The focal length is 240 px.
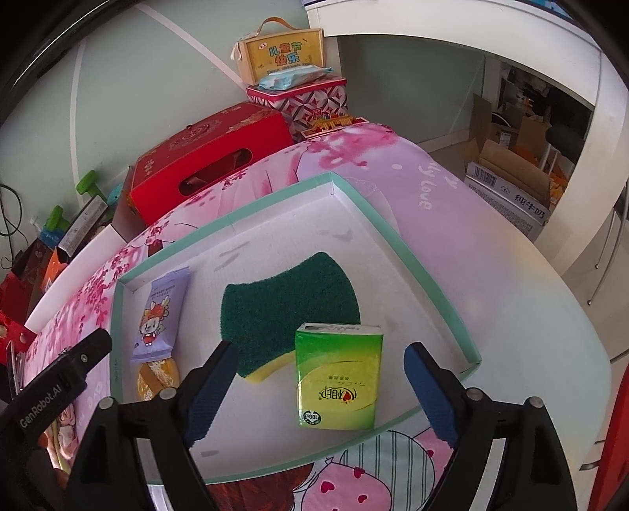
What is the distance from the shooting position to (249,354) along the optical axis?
151mm

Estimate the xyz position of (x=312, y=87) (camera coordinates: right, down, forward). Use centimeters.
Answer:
(-1.3, -42.4, 41.6)

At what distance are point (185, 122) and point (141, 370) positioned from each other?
2.036ft

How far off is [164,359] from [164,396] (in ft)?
0.45

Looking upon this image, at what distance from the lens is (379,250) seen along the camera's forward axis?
0.702 ft

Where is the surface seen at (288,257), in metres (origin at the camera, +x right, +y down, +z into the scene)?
(-0.028, -0.019, 0.228)

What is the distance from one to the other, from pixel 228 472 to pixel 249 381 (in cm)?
8.0

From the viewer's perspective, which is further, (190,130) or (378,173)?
(190,130)

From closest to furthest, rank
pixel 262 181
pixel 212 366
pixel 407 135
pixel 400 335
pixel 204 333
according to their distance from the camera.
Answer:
pixel 212 366 < pixel 400 335 < pixel 204 333 < pixel 262 181 < pixel 407 135

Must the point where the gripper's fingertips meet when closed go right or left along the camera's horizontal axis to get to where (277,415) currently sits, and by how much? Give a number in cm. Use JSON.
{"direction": "left", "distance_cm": 3.1}

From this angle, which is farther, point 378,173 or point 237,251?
point 378,173

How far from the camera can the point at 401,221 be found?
229 mm

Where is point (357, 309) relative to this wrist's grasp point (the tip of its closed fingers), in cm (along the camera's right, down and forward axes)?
(2.4, -1.6, 2.6)

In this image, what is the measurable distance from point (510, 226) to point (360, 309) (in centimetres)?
21.0

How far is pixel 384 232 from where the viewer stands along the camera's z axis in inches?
7.89

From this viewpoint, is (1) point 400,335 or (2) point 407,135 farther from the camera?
(2) point 407,135

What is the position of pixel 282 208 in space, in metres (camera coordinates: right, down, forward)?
(-0.039, -0.076, 0.257)

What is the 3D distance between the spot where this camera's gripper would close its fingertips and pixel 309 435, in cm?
7.5

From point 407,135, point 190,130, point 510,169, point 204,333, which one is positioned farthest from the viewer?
point 407,135

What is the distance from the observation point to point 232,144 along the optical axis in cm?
38.3

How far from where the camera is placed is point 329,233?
9.27 inches

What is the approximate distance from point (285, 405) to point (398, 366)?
0.09 metres

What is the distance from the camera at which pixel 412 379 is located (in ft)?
0.32

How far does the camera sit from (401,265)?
19.1cm

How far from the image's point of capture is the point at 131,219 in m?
0.37

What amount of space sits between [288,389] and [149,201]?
41.1cm

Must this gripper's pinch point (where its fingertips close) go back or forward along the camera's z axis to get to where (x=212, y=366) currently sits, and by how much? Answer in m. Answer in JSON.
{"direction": "back", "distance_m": 0.045}
